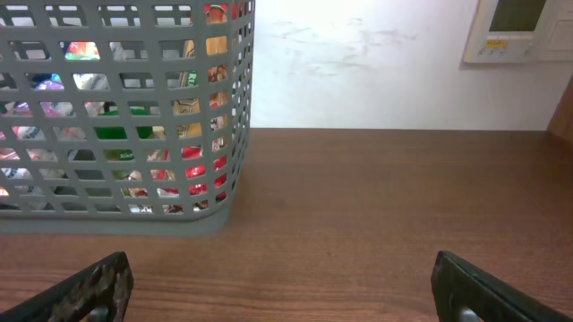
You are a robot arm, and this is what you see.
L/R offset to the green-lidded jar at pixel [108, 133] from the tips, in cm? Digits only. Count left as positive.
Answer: 16.1
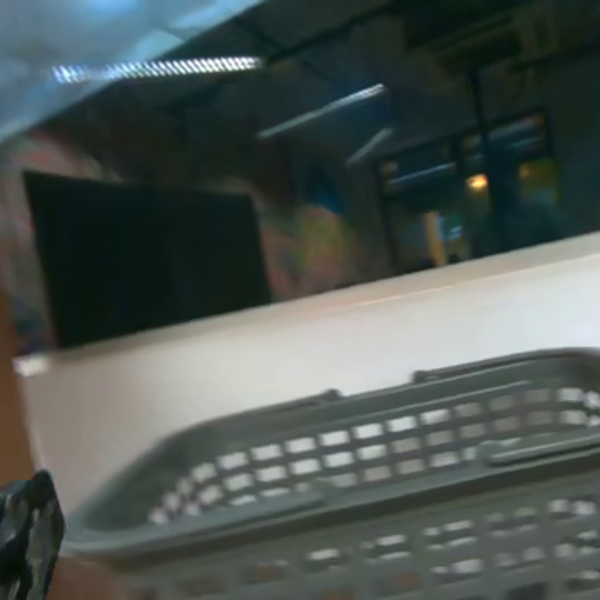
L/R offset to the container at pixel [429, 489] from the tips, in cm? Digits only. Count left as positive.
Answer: -4.4
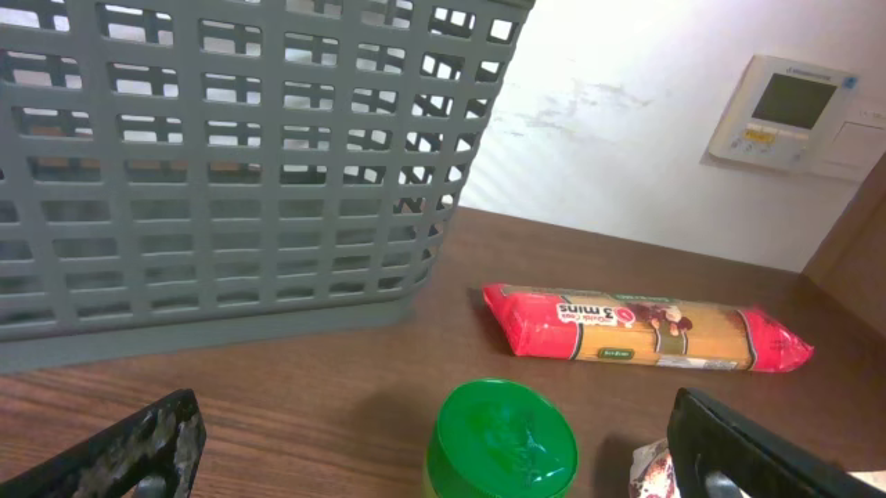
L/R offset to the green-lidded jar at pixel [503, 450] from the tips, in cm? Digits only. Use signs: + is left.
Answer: -2.7
